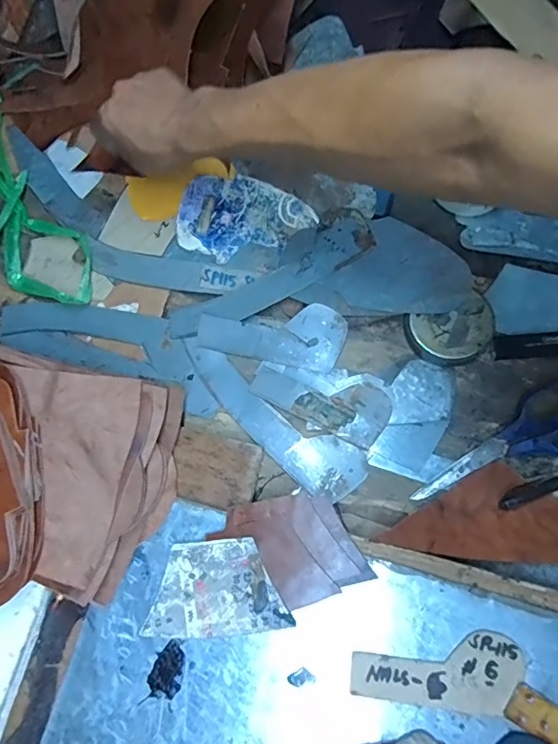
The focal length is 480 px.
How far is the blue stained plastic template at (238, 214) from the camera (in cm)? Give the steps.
Edges: (176, 223), (318, 218)
True size ≈ 14.8 cm
Apparent size = √((318 − 176)² + (223 − 218)²) = 142 px
Distance from the camera = focal length × true size ÷ apparent size = 480 × 14.8 ÷ 142 = 50.0 cm
